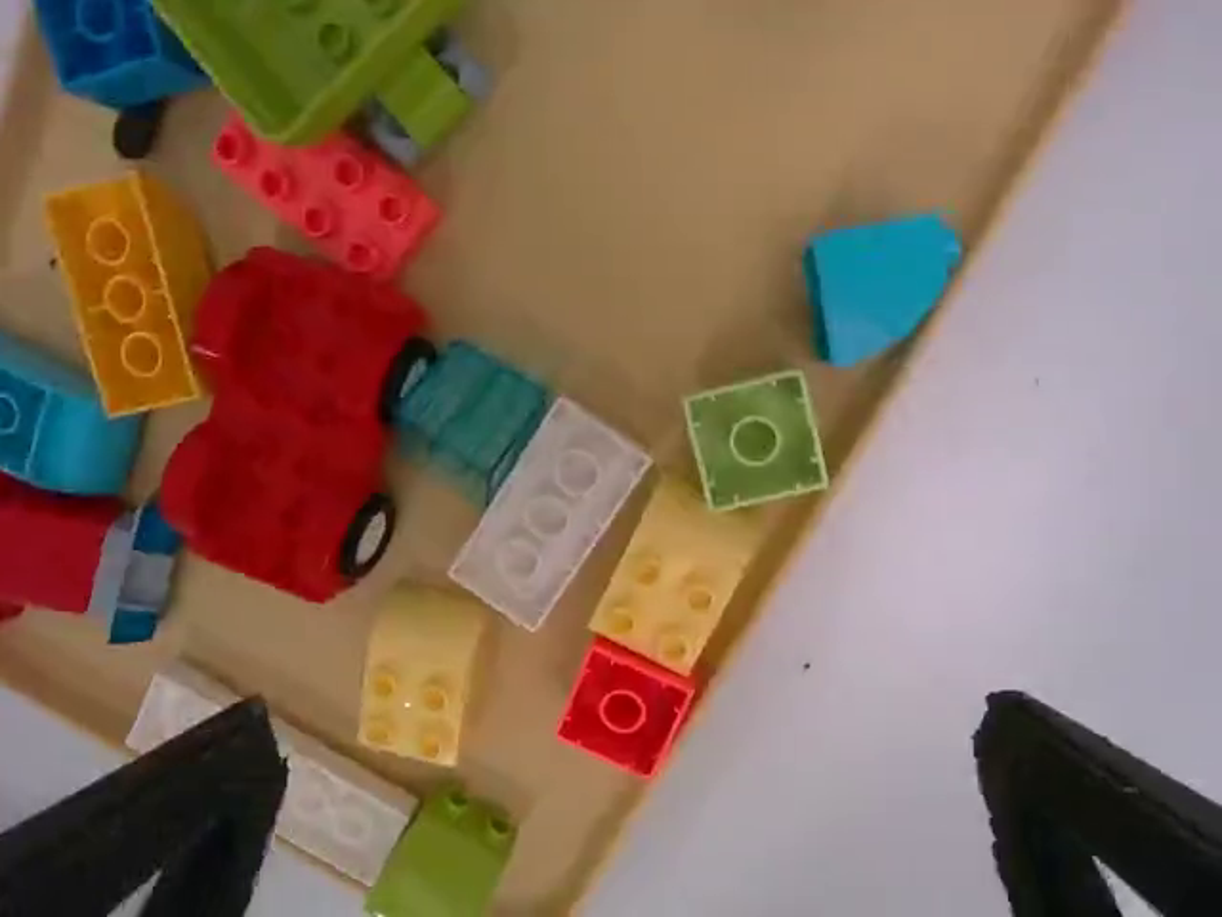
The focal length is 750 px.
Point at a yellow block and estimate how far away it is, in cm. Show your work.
Pixel: (128, 243)
Opposite edges: (112, 179), (173, 404)
Size in pixels = √((173 - 112)² + (404 - 179)²) = 233 px
Actual size ≈ 6.5 cm
Distance = focal length × actual size / size in pixels = 750 × 6.5 / 233 = 20.9 cm
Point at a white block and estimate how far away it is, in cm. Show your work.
Pixel: (579, 469)
Opposite edges: (488, 602), (607, 426)
Size in pixels = √((607 - 488)² + (602 - 426)²) = 212 px
Actual size ≈ 6.4 cm
Distance = focal length × actual size / size in pixels = 750 × 6.4 / 212 = 22.6 cm
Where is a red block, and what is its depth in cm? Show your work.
Pixel: (631, 705)
Opposite edges: (575, 686), (676, 731)
Size in pixels = √((676 - 575)² + (731 - 686)²) = 111 px
Actual size ≈ 3.2 cm
Distance = focal length × actual size / size in pixels = 750 × 3.2 / 111 = 21.6 cm
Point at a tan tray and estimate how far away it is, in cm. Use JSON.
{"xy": [634, 191], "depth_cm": 21.0}
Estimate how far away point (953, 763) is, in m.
0.229
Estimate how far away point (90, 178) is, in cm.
23.3
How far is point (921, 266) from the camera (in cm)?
17.4
